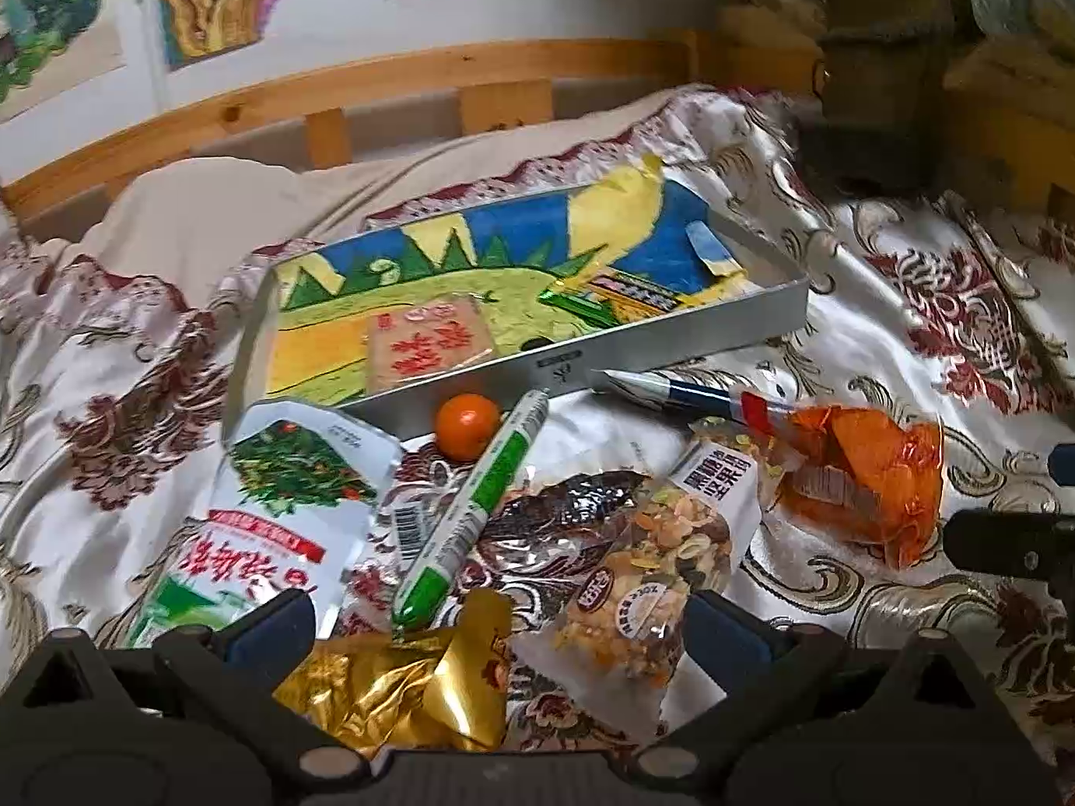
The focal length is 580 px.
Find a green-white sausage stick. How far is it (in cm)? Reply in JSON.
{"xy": [477, 507], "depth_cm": 24.4}
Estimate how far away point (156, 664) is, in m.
0.08
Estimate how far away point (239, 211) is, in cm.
51.9
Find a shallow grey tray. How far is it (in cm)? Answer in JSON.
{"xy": [691, 340], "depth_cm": 30.3}
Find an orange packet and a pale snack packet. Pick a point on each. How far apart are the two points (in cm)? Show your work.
Orange packet: pixel (862, 476), depth ≈ 20.1 cm
Pale snack packet: pixel (428, 341), depth ≈ 33.5 cm
Difference across the image ≈ 20.4 cm
Depth difference = 33.5 - 20.1 = 13.4 cm
Straight-line distance = √(difference across the image² + depth difference²) = √(20.4² + 13.4²) = 24.4 cm
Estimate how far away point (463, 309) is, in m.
0.36
